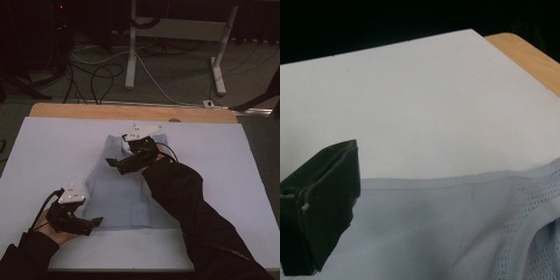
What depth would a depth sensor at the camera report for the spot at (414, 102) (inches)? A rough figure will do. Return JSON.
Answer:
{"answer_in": 13}
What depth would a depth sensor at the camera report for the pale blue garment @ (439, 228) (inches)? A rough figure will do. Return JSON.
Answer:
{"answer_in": 8}
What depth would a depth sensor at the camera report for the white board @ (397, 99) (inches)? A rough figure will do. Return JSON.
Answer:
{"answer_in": 13}
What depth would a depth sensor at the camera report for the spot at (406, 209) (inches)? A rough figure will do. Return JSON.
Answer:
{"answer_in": 9}
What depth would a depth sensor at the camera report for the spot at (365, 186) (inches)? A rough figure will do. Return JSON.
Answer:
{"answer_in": 9}
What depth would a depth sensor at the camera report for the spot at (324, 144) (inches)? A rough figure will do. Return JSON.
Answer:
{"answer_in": 11}
